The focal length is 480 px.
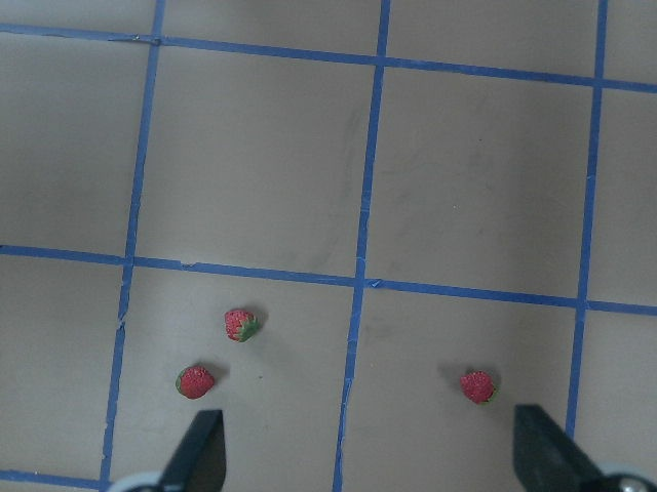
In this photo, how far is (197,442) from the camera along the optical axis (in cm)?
12.4

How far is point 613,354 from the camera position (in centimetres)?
50.5

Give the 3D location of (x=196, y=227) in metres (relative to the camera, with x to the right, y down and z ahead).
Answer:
(-0.141, -0.022, 0.504)

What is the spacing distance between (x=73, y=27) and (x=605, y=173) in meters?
0.587

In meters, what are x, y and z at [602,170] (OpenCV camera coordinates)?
(0.289, -0.082, 0.506)

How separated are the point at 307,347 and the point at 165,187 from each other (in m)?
0.227

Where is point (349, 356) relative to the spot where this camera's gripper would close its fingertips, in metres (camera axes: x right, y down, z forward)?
(0.008, 0.057, 0.343)

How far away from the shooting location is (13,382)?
501 millimetres

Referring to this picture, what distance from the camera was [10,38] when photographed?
0.504 metres

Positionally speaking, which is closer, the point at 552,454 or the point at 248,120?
the point at 552,454

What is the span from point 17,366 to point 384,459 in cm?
39.9

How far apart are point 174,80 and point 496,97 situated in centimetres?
34.2

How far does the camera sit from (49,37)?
19.85 inches

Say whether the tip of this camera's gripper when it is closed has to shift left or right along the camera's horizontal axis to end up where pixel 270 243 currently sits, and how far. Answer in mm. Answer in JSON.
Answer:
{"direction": "left", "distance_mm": 75}

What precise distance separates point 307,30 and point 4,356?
0.471 meters

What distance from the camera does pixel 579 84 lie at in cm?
50.7

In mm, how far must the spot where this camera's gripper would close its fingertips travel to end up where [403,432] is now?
376

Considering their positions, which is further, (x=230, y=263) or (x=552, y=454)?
(x=230, y=263)

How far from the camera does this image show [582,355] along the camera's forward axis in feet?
1.658

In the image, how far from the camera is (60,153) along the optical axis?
0.503 m

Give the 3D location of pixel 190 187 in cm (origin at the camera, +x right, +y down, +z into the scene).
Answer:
(-14.7, -6.4, 50.4)

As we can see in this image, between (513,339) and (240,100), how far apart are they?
0.385 meters

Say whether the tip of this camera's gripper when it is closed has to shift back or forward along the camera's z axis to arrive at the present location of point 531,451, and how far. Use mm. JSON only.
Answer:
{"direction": "back", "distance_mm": 28}

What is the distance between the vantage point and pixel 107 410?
50.2 cm
